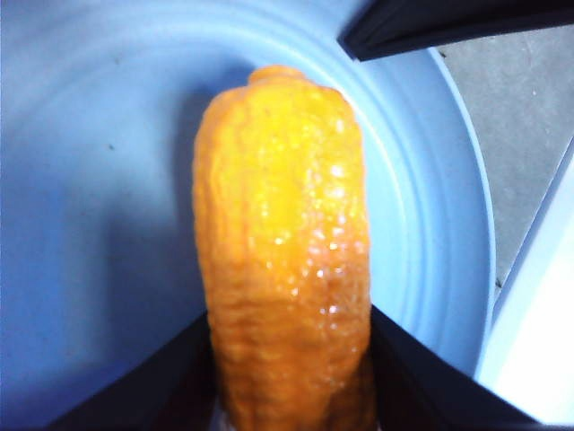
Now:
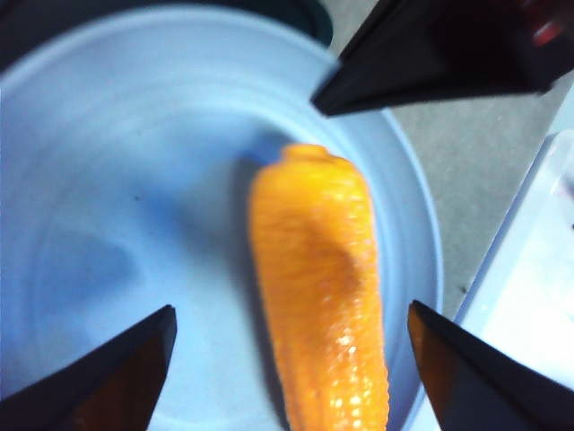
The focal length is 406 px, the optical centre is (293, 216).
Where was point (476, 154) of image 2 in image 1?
[511, 132]
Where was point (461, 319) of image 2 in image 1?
[495, 316]
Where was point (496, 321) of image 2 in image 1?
[533, 318]
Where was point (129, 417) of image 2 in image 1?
on the gripper
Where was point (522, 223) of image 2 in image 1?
[560, 209]
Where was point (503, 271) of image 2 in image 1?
[540, 263]
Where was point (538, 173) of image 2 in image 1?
out of view
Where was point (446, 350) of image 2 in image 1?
on the gripper
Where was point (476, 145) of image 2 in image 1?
[511, 121]
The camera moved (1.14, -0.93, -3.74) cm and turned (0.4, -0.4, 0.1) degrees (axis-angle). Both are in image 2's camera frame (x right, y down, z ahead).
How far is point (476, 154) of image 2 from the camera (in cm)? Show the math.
In image 1: (511, 132)
Lens distortion: small
Corrected for the turn = (511, 132) rotated by (-0.4, 0.4, -0.1) degrees = (514, 134)
Disparity in x = 514 − 476 = 38 px
Pixels from centre = 514 − 293 = 221 px
Depth = (focal length × move right − pixels from centre × move ahead) ÷ disparity = (406 × 1.14 − 221 × (-3.74)) ÷ 38 = (462.84 − (-826.54)) ÷ 38 = 1289.38 ÷ 38 = 33.9 cm
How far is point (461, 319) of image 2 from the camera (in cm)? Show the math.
In image 1: (495, 316)
Lens distortion: small
Corrected for the turn = (495, 316) rotated by (-0.4, 0.4, -0.1) degrees = (499, 319)
Disparity in x = 499 − 461 = 38 px
Pixels from centre = 499 − 293 = 206 px
Depth = (focal length × move right − pixels from centre × move ahead) ÷ disparity = (406 × 1.14 − 206 × (-3.74)) ÷ 38 = (462.84 − (-770.44)) ÷ 38 = 1233.28 ÷ 38 = 32.5 cm
